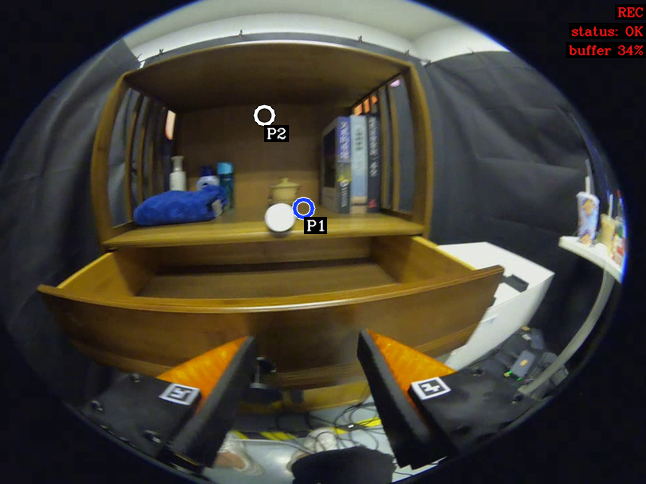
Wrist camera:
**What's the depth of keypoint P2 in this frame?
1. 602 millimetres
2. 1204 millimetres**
1.

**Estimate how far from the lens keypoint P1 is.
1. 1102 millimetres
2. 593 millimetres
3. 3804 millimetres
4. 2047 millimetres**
2.

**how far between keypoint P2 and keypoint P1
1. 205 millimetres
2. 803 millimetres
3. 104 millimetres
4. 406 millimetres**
4.

